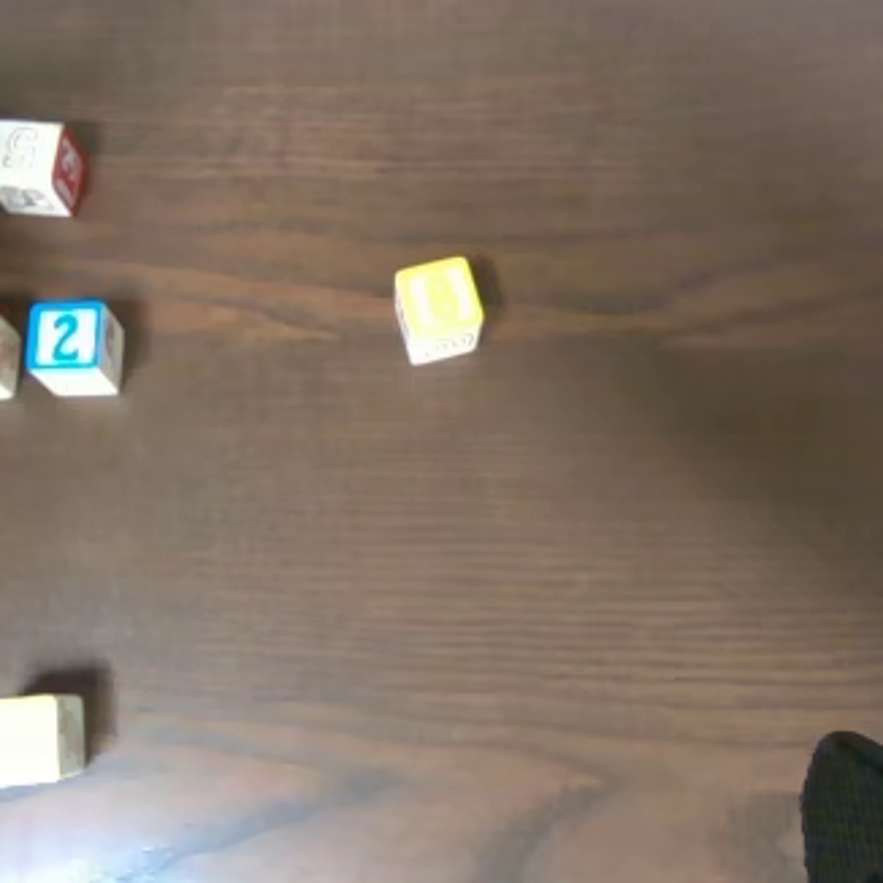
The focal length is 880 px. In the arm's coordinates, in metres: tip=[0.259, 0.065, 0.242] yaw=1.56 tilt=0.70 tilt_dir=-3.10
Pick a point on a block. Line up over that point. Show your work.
Block: at (440, 312)
Going straight down, the gripper lands at: (391, 751)
Error right in the image ~ 0.019 m
Error up in the image ~ 0.168 m
Image right, in the arm's axes = (cos(yaw), sin(yaw)) = (cos(1.56), sin(1.56)) = (0.011, 1.000)
Image up, in the arm's axes = (-sin(yaw), cos(yaw)) = (-1.000, 0.011)
Move = error right * image right + error up * image up = 0.019 * (0.011, 1.000) + 0.168 * (-1.000, 0.011) = (-0.168, 0.021) m
New position = tip + move = (0.259, 0.065) + (-0.168, 0.021) = (0.091, 0.086) m
Distance to move = sqrt((-0.168)**2 + 0.021**2) = 0.169 m
Lined up before the move (within 0.02 m)? 0.169 >= 0.02, so no
